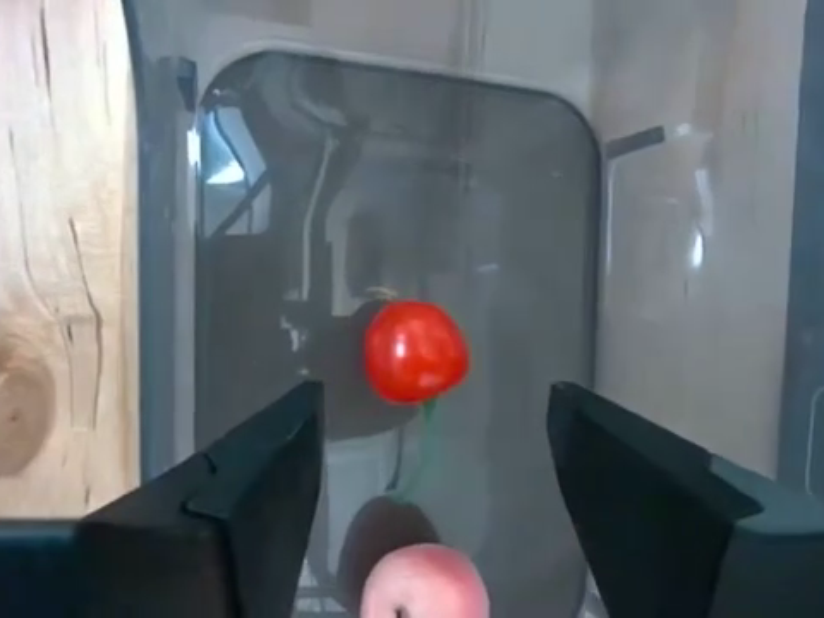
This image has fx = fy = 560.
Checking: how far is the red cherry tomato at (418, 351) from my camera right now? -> Approximately 0.136 m.
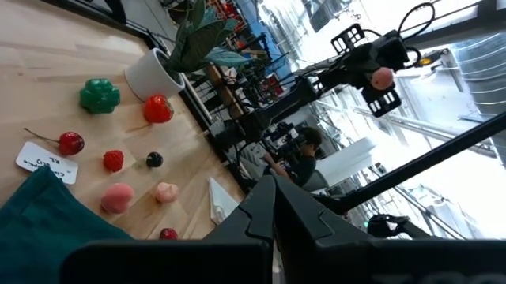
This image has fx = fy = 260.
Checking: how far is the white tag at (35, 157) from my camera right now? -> Approximately 0.240 m.
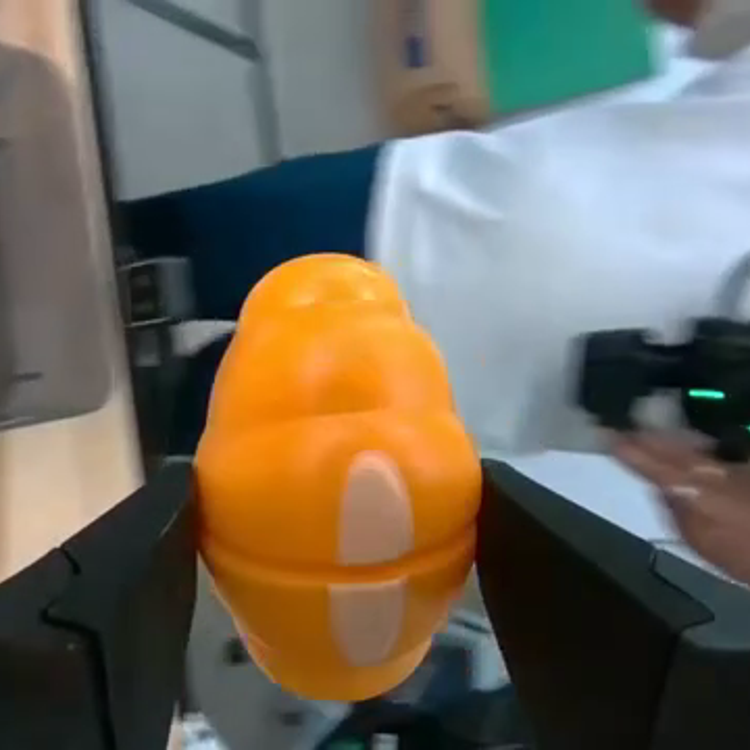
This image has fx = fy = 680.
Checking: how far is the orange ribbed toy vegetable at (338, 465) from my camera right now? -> Approximately 0.087 m.
